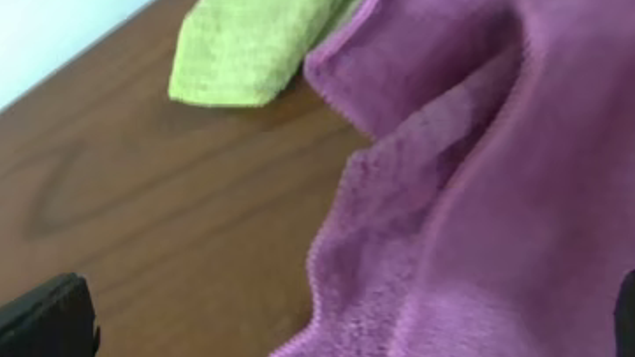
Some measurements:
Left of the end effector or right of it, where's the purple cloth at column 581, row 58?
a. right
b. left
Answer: a
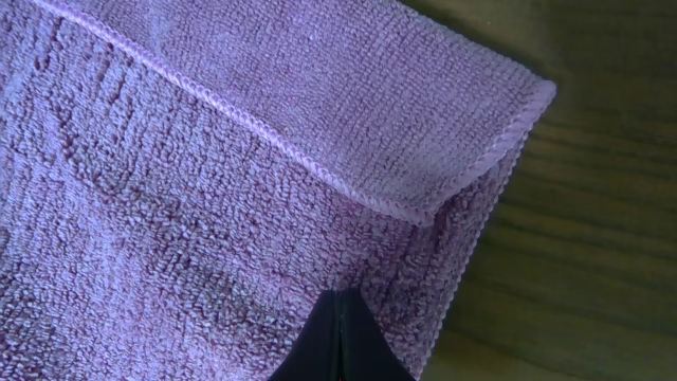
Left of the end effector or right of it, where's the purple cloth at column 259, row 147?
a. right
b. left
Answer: b
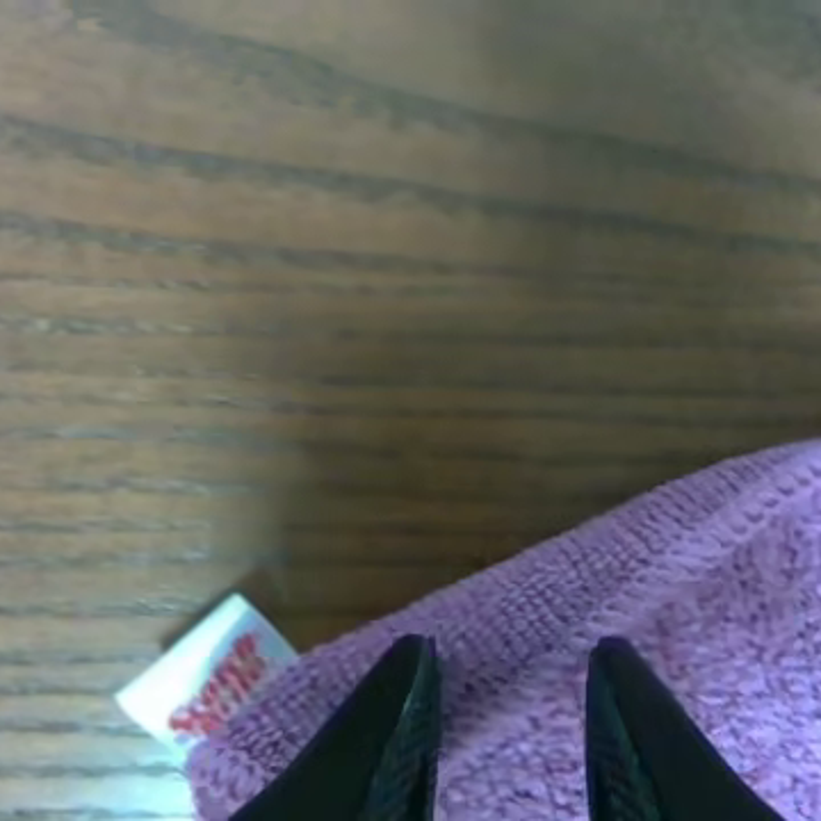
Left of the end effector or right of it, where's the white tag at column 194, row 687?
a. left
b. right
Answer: a
